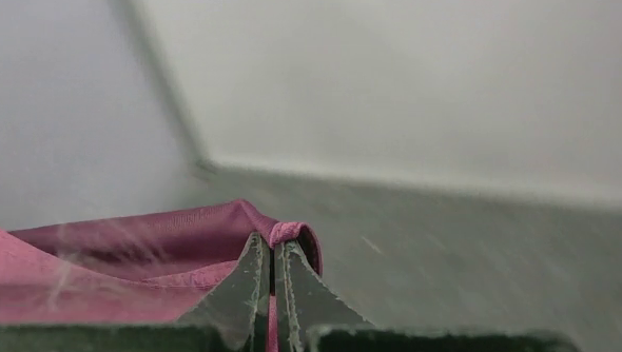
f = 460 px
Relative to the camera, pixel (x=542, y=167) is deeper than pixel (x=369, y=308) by 10.4 cm.
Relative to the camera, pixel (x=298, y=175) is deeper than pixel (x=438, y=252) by 25.2 cm.
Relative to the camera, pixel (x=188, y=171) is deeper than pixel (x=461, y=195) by 30.7 cm.
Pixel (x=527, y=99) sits 64.5 cm from the camera.
